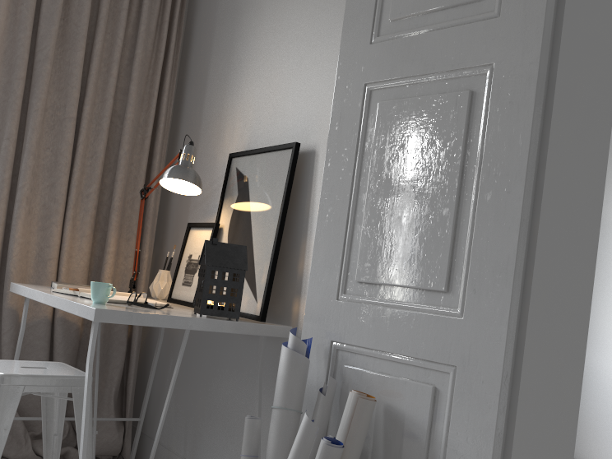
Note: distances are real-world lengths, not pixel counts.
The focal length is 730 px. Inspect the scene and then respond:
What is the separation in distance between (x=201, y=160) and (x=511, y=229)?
187 centimetres

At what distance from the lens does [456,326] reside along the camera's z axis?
1689mm

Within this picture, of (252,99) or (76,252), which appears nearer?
(252,99)

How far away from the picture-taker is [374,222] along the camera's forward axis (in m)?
1.93

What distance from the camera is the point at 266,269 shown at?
2460 mm

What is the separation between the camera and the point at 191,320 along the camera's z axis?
2.15 m

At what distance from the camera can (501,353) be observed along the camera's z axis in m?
1.59

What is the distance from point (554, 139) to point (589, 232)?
25 cm

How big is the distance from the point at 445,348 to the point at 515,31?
0.75m

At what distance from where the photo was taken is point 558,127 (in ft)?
5.46

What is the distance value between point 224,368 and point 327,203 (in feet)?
3.23

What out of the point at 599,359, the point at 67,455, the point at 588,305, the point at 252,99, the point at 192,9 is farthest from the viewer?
the point at 599,359

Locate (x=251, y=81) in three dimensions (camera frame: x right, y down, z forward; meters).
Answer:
(-0.22, -0.59, 2.94)

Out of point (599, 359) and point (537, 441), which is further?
point (599, 359)

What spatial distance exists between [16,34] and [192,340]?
1.46 meters

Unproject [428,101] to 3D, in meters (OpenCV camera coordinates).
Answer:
(0.31, -0.32, 1.86)

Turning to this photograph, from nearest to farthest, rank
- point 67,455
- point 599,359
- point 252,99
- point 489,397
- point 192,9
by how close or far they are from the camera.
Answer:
point 489,397, point 252,99, point 67,455, point 192,9, point 599,359

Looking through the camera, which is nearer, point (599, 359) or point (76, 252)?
point (76, 252)

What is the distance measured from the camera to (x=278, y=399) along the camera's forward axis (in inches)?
75.0

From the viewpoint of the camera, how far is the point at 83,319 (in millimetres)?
3274

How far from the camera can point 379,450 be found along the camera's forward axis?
70.9 inches

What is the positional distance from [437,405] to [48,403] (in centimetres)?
155

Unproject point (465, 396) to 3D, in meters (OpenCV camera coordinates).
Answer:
(0.36, 0.38, 1.64)
